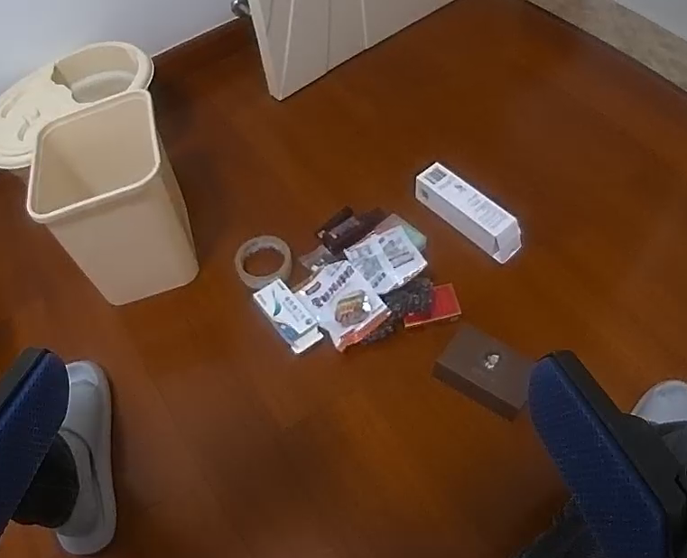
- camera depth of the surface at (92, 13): 101.5 cm
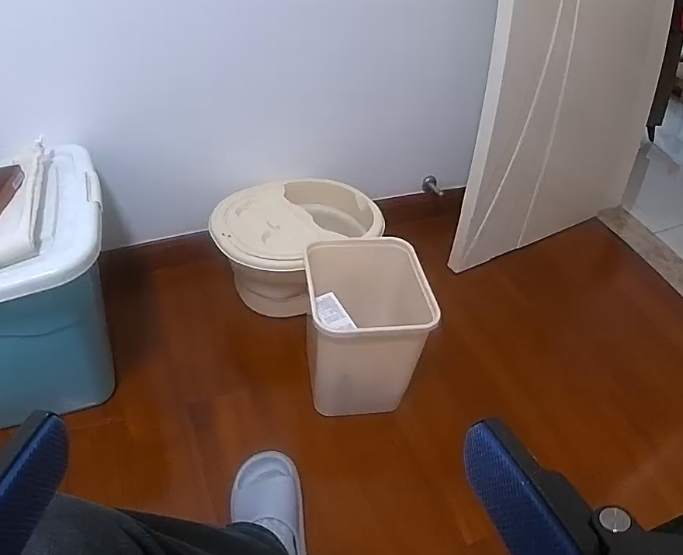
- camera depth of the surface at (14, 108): 74.0 cm
